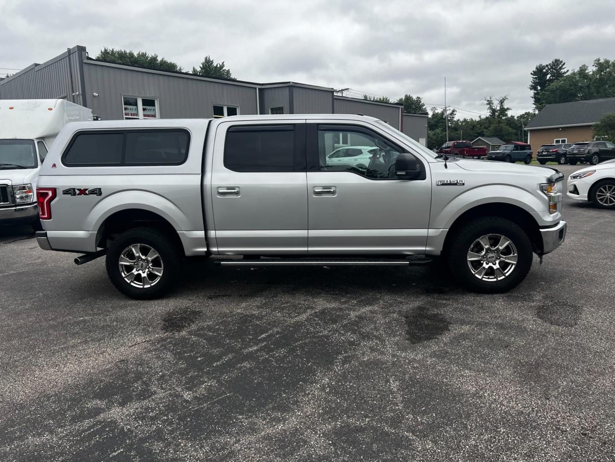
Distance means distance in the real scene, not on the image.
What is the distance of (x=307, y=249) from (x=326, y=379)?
1923mm

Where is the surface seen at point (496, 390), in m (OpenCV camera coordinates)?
(1.30, 1.09, 3.04)

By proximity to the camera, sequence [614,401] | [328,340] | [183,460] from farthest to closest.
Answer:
[328,340] → [614,401] → [183,460]

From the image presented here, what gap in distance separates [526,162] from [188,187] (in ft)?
128

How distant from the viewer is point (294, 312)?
4598 millimetres

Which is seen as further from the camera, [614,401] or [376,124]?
[376,124]

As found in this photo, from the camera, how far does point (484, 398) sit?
2.95 metres

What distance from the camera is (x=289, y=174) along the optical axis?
4.84m

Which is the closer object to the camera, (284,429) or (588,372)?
(284,429)

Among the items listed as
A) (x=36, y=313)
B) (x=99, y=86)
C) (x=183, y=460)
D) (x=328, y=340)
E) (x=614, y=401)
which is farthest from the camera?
(x=99, y=86)

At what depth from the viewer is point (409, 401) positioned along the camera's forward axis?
2.93 metres

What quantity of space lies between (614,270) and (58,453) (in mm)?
6366

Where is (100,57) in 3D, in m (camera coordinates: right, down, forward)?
(-29.75, -24.85, 63.66)

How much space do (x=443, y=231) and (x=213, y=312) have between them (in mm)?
2612

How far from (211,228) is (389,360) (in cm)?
247

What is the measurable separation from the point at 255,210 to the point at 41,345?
2373mm

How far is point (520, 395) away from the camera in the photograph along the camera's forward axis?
2.96 meters

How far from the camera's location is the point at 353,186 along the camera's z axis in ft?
15.7

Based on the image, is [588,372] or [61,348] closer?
[588,372]

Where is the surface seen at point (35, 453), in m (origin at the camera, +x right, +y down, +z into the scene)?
(-1.54, 1.26, 2.51)

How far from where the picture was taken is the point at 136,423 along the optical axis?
9.09 feet

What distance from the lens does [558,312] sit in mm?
4430

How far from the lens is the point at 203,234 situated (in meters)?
4.93
